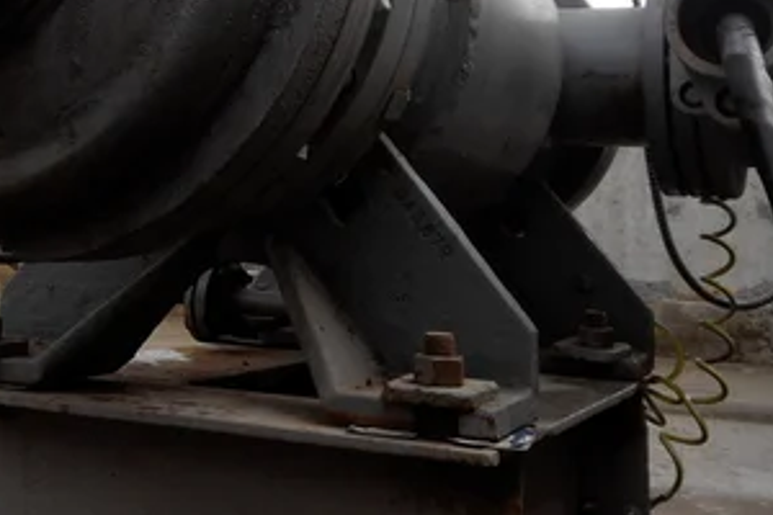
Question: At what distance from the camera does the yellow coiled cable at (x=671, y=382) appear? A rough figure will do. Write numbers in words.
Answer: one hundred ninety-four centimetres

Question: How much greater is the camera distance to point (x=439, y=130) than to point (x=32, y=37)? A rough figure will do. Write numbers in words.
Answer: twenty-nine centimetres

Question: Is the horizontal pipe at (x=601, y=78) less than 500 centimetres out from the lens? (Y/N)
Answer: Y

